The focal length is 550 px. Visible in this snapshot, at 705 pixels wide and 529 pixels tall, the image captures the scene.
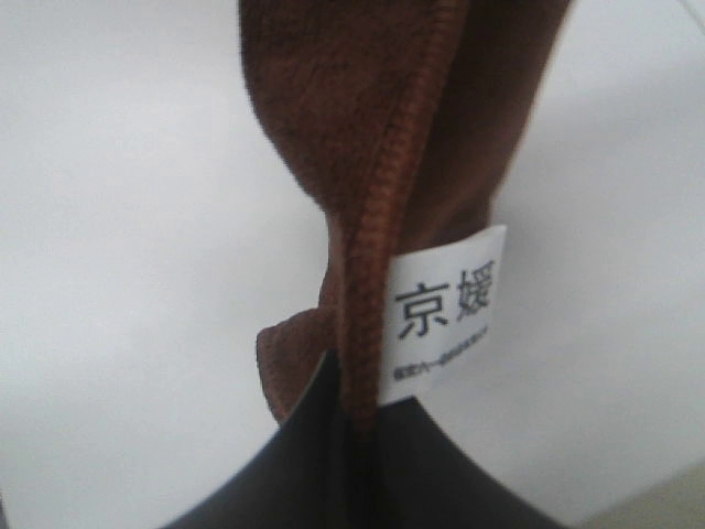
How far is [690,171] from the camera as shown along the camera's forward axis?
1.230 feet

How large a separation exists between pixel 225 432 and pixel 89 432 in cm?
6.6

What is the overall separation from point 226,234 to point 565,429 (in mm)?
223

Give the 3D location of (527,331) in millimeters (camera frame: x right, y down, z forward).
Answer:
(105, 51, 332)

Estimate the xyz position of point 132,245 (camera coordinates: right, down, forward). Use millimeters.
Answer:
(-121, 0, 306)

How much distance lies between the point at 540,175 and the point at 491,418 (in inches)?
6.10

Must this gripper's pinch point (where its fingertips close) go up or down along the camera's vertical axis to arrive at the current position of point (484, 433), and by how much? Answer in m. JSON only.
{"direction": "down", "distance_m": 0.075}

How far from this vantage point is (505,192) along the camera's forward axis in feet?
1.15

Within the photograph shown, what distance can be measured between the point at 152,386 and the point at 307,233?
0.12 meters

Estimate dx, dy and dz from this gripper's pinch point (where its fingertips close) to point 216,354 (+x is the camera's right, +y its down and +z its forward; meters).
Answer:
(-0.074, 0.027, 0.178)

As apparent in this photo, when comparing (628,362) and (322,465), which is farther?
(628,362)

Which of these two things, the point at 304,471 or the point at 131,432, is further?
the point at 131,432

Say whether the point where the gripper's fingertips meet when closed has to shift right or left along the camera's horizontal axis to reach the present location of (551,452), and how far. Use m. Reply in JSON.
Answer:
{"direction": "right", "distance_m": 0.111}

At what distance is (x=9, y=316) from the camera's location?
28.6 cm

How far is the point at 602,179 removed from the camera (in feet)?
1.20

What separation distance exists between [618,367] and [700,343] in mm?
60

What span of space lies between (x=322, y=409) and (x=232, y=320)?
224 mm

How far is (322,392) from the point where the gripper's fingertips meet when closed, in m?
0.03

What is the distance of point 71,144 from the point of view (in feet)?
1.03

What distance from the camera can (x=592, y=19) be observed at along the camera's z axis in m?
0.39

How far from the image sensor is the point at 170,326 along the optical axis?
0.30m

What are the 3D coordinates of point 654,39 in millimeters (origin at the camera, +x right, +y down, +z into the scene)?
(216, -148, 398)

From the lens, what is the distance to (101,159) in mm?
314

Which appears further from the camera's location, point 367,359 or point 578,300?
point 578,300

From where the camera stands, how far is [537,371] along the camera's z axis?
0.33m
